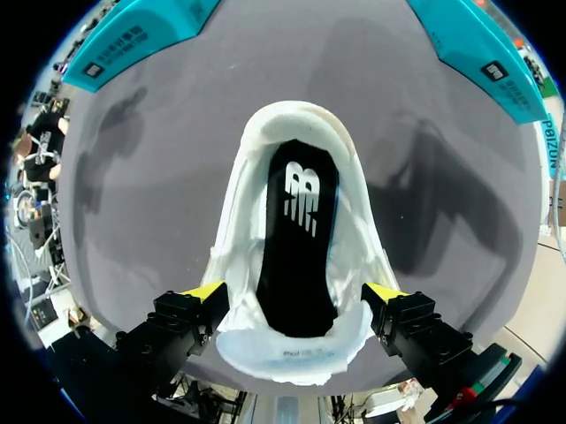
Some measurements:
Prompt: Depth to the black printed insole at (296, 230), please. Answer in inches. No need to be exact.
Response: About 6 in from the camera.

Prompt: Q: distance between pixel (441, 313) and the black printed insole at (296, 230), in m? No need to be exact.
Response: About 0.30 m.

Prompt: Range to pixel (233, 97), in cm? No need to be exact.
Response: I'd estimate 17 cm.

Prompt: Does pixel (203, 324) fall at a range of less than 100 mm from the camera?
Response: Yes

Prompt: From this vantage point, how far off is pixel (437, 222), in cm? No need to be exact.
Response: The depth is 19 cm.

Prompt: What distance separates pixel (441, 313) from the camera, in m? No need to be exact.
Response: About 0.21 m from the camera.

